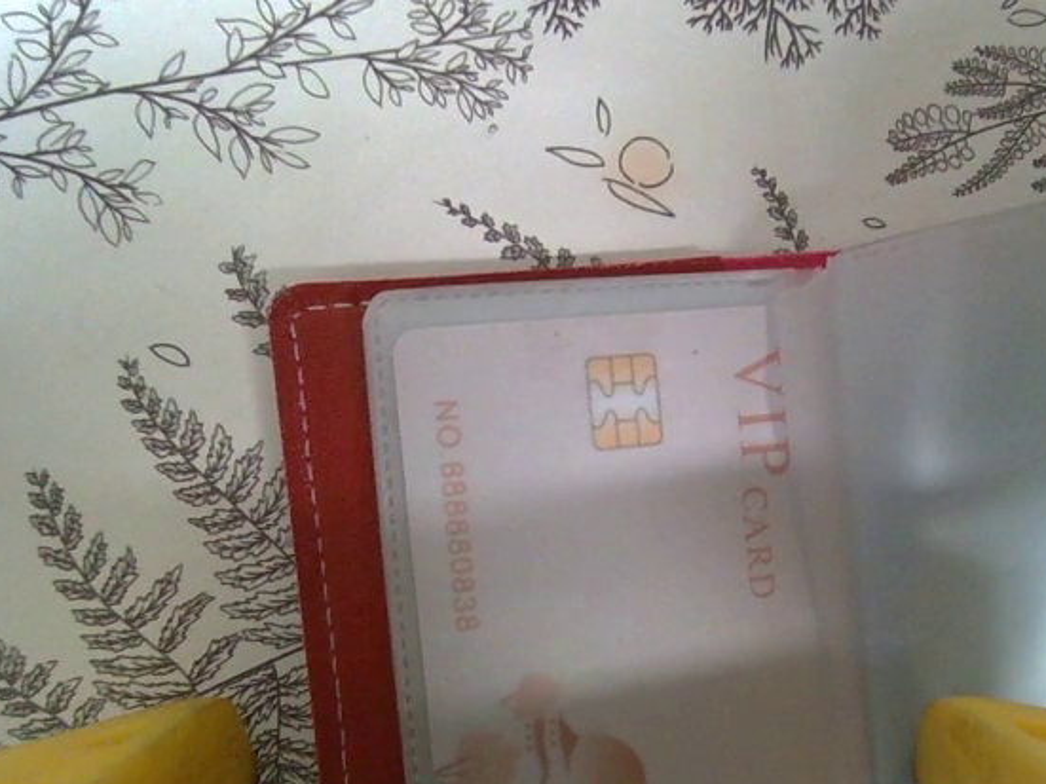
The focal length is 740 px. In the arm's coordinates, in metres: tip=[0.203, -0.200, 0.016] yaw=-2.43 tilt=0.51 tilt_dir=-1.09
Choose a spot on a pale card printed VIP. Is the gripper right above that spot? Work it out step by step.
Pale card printed VIP: pixel (604, 551)
Where the gripper would land: (605, 727)
Error right in the picture ≈ 0.000 m
Error up in the picture ≈ 0.023 m
Picture right, in the arm's axes = (cos(yaw), sin(yaw)) = (cos(-2.43), sin(-2.43)) = (-0.757, -0.653)
Picture up, in the arm's axes = (-sin(yaw), cos(yaw)) = (0.653, -0.757)
Move = error right × picture right + error up × picture up = 0.000 × (-0.757, -0.653) + 0.023 × (0.653, -0.757) = (0.015, -0.017) m
Target = tip + move = (0.203, -0.200) + (0.015, -0.017) = (0.218, -0.217) m
Length of the move = √(0.015² + (-0.017)²) = 0.023 m
Lined up (within 0.02 m)? 0.023 ≥ 0.02, so no
